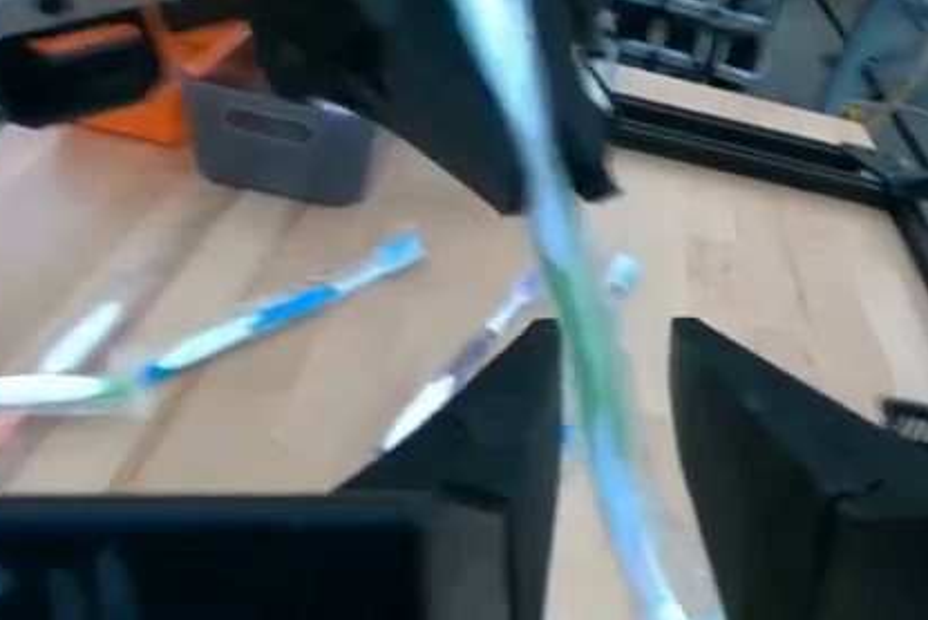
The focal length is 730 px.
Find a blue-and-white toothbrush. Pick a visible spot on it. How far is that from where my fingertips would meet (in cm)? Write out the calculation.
Where the fingertips would meet: pixel (614, 347), depth ≈ 10.9 cm
Blue-and-white toothbrush: pixel (396, 254), depth ≈ 48.0 cm
Forward = object depth - fingertip depth = 48.0 - 10.9 = 37.1 cm
Right of the fingertips ≈ -10.8 cm
Down from the fingertips ≈ 0.2 cm
Distance = √(forward² + right² + down²) = √(37.1² + (-10.8)² + 0.2²) = 38.6 cm
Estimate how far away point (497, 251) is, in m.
0.521
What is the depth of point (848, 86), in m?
2.588
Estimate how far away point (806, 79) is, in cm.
314.0
